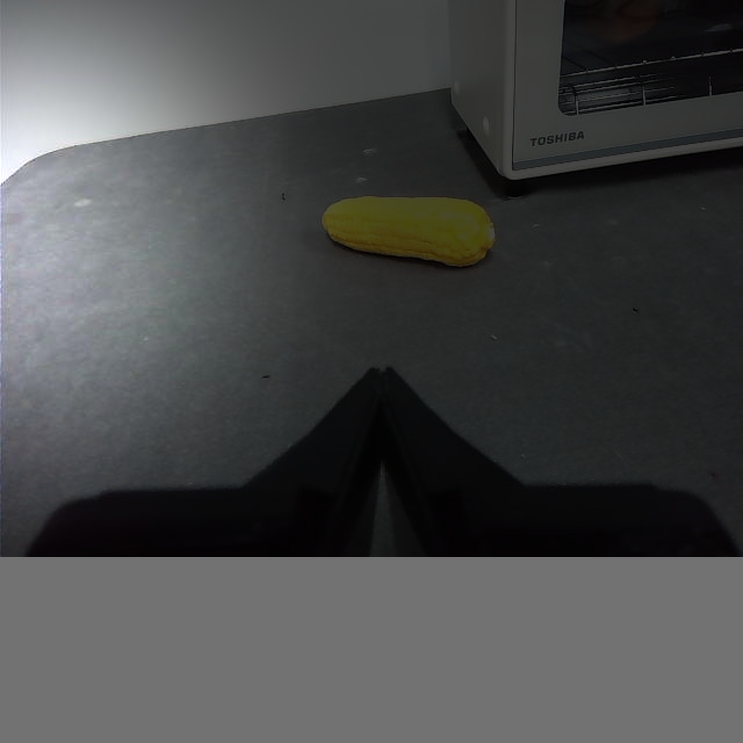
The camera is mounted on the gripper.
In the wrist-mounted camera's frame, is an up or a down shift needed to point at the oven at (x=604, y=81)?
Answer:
Up.
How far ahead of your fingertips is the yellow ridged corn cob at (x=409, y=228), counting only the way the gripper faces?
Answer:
24.0 centimetres.
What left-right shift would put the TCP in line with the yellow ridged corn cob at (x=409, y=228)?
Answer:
Right 1.9 centimetres.
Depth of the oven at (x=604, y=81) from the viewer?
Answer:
37.4 centimetres.
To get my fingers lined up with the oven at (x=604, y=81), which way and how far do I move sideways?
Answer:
Right 15.7 centimetres.
